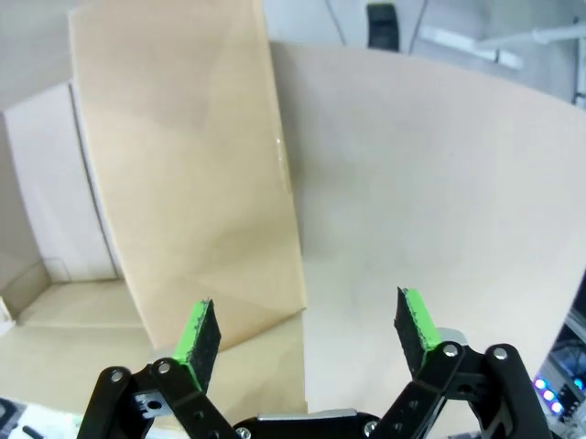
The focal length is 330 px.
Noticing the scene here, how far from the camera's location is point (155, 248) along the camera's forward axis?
0.193 m

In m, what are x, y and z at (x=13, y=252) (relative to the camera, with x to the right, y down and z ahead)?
(-0.346, 0.032, 0.308)

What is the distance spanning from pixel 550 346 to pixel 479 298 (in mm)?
230

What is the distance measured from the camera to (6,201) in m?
0.303

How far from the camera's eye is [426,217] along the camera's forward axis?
0.345m

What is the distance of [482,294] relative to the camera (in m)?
0.379

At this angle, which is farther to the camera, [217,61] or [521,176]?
[521,176]

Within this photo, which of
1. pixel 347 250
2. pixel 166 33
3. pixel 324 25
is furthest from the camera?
pixel 324 25

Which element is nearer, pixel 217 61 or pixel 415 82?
pixel 217 61

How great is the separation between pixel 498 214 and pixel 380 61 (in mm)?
221

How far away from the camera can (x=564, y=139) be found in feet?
1.005

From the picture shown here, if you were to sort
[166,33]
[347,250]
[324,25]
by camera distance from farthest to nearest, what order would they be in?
[324,25] > [347,250] > [166,33]

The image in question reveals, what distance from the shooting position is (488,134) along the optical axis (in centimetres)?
31.2

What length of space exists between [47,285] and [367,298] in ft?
1.375

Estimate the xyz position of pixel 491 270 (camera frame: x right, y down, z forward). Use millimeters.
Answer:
(251, 55, 368)

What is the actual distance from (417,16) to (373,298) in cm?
110.8

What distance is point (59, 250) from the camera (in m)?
0.354

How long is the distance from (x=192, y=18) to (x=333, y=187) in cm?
21.4

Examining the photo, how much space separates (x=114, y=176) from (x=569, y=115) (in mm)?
478

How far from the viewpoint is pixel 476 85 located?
0.968ft

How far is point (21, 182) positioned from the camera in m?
0.324

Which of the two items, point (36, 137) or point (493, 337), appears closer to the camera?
point (36, 137)

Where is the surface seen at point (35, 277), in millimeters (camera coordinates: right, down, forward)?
(-335, 66, 339)
